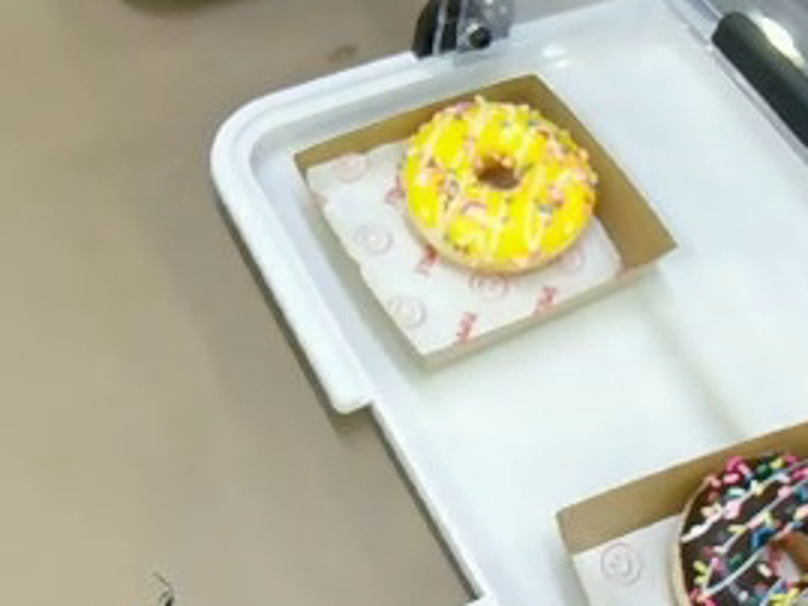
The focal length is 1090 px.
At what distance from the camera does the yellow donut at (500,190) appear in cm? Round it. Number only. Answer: 51
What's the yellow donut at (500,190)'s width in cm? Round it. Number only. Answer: 9
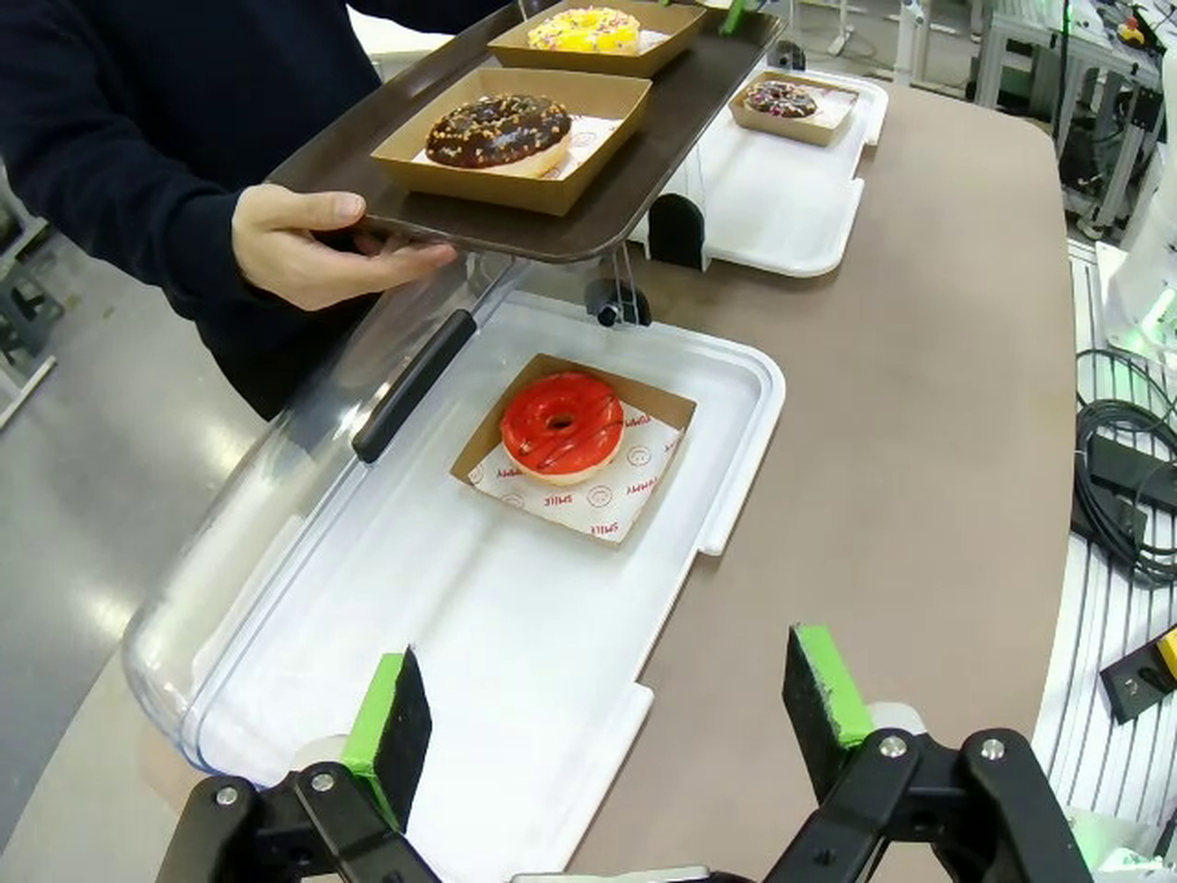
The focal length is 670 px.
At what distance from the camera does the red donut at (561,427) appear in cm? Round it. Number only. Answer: 49
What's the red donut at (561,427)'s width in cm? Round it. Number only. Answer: 9
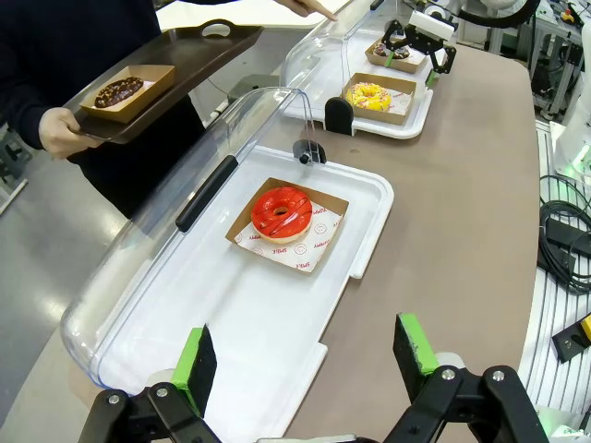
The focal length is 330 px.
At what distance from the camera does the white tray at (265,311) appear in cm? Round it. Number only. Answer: 44
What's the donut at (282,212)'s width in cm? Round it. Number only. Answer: 9
